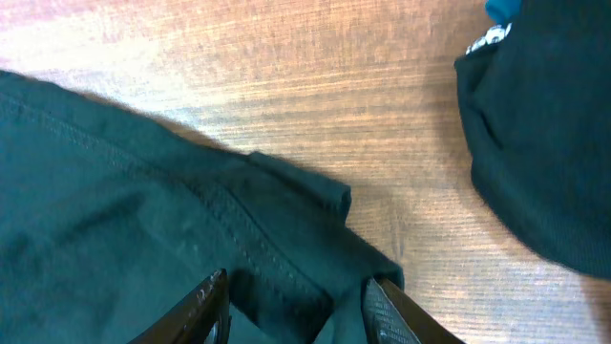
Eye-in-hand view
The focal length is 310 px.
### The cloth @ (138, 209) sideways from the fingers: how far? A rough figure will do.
Left: 93 mm

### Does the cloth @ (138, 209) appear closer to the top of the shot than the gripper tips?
Yes

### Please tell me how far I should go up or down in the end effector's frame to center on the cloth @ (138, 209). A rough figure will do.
Down: 21 mm

